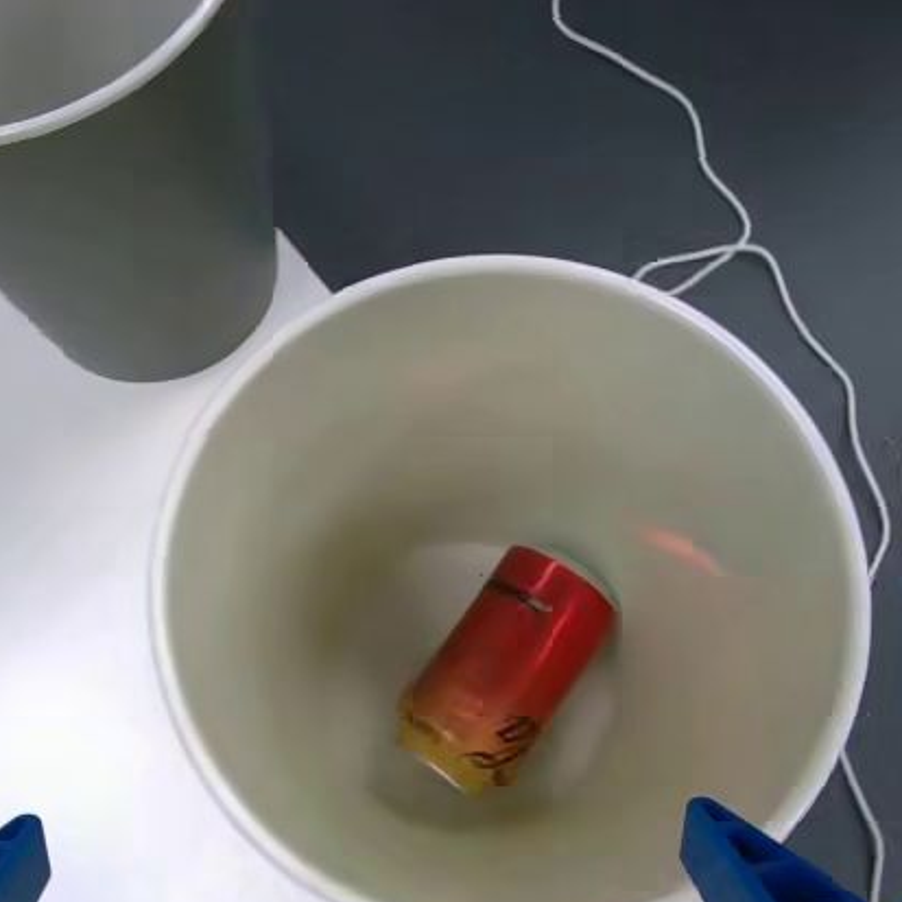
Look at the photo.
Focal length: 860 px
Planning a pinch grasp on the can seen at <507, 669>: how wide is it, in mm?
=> 63 millimetres or so.
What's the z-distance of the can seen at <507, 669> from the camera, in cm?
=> Its depth is about 40.8 centimetres.
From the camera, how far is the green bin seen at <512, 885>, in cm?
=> Looks like 28.2 centimetres.
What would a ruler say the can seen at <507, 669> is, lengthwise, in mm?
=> Maybe 117 millimetres.
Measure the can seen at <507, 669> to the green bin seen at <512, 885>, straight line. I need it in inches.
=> Close to 5.5 inches.
